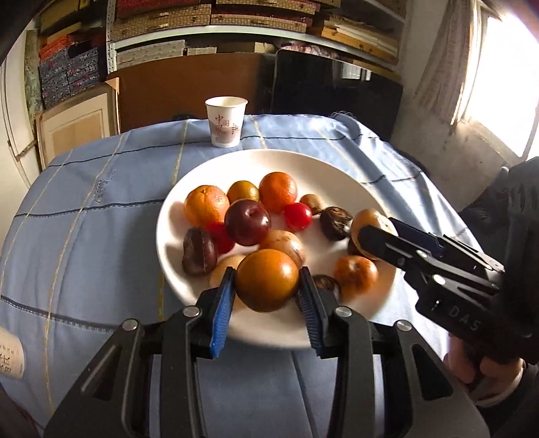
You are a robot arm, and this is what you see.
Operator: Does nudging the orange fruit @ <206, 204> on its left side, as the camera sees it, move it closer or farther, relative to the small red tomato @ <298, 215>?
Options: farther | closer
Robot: closer
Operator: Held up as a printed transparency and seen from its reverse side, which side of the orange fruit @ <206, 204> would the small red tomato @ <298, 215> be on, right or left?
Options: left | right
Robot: left
